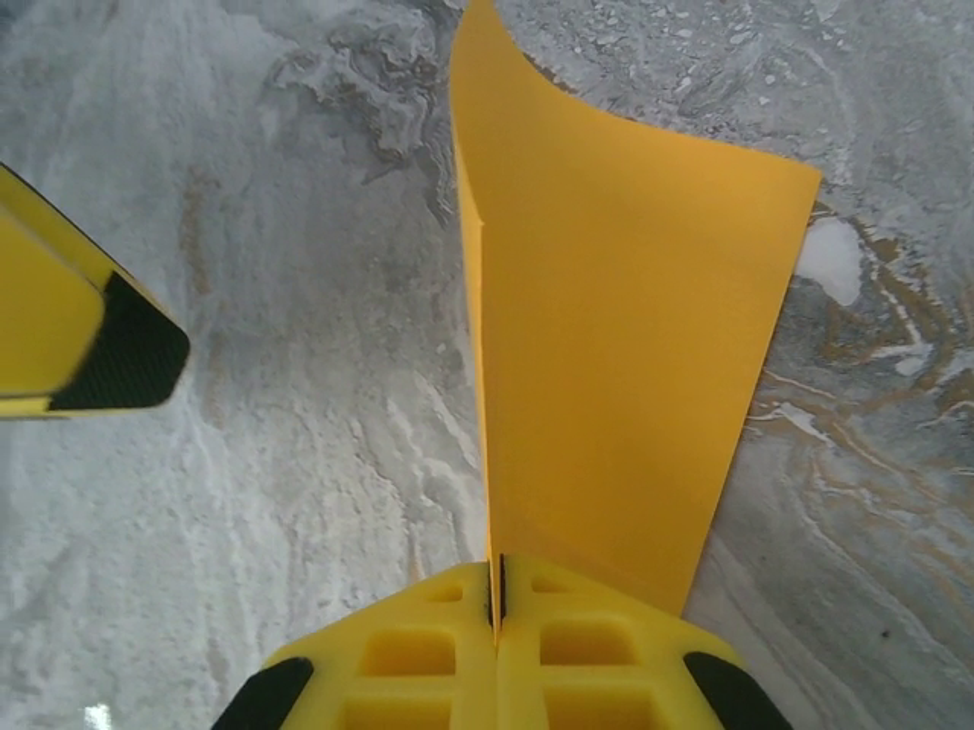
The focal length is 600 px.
[request] State whether the paper located at (630, 250) appears left or right of the gripper.
[reply] right
[request] After a 1 inch push forward along its pointing axis, is the end effector still shy of the paper located at (630, 250)? (Y/N)
[reply] Y
